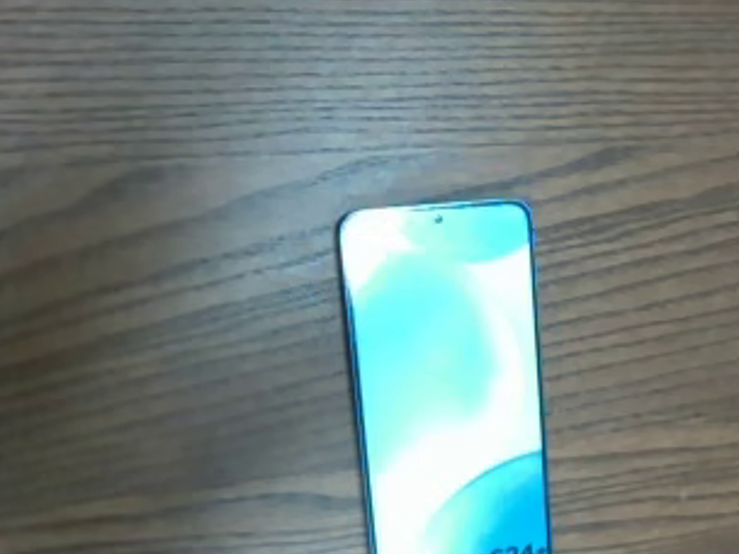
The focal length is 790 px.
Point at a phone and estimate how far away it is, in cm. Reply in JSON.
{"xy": [433, 258], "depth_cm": 30.0}
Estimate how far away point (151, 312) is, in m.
0.286
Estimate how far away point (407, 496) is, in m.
0.312
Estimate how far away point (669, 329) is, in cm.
34.0
